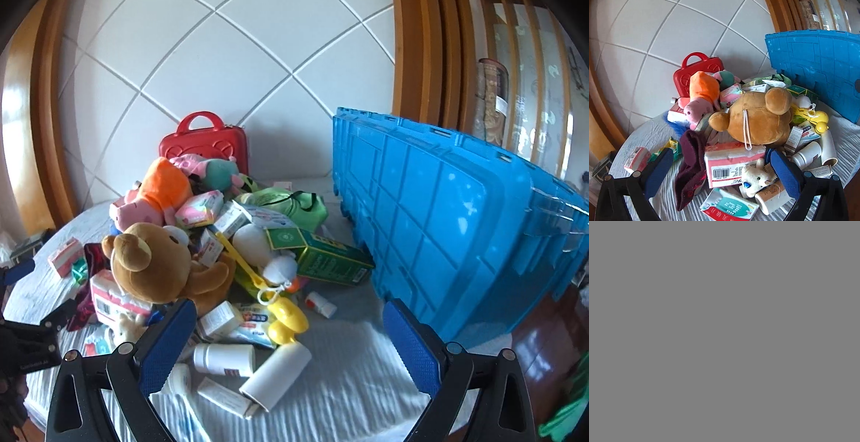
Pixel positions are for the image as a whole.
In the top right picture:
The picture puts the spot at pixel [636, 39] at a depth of 51.0 centimeters.
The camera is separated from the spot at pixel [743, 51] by 83.9 centimeters.
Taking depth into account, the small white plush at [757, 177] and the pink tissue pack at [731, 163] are 5.2 centimeters apart.
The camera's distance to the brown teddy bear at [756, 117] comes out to 16.8 centimeters.
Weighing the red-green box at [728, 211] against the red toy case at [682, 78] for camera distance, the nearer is the red-green box.
